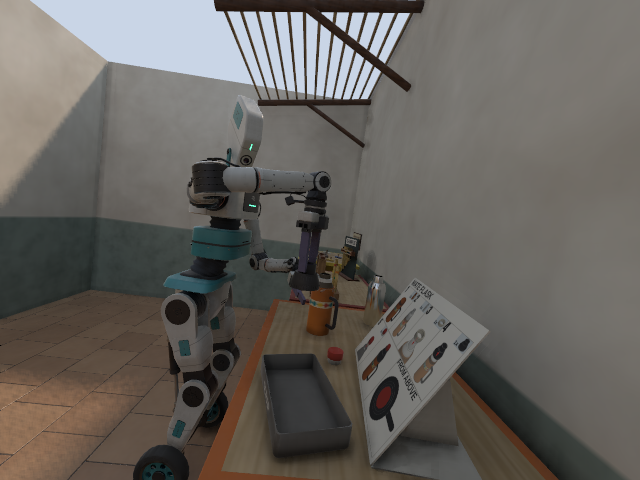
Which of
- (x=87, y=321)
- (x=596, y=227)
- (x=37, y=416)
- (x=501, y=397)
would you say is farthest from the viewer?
(x=87, y=321)

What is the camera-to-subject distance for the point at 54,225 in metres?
2.652

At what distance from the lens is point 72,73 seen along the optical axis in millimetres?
2628

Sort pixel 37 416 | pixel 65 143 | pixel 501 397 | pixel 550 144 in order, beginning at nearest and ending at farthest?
pixel 550 144
pixel 501 397
pixel 37 416
pixel 65 143

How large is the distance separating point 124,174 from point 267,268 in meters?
2.818

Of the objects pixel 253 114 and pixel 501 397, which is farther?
pixel 253 114

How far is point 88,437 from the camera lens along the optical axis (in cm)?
130.8

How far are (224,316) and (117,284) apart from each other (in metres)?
2.736

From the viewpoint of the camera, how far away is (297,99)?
3.038 metres

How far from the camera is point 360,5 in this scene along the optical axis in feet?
5.423

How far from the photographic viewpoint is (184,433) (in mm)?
1074

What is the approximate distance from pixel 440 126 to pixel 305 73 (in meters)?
1.780

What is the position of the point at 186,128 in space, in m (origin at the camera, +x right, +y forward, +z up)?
(-1.527, 3.121, 1.275)

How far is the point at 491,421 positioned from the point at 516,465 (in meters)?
0.119

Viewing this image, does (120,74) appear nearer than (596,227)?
No

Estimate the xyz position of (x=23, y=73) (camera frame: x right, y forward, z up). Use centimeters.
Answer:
(-239.6, 220.5, 134.5)

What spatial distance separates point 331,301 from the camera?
0.960 metres

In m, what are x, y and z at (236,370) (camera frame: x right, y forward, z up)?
(-0.616, 2.013, -0.963)

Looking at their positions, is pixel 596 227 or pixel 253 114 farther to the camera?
pixel 253 114

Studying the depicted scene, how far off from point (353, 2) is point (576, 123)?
163.7 centimetres

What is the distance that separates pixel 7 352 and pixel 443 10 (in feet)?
11.079

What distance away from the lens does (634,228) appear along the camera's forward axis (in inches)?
17.52

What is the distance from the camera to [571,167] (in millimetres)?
568
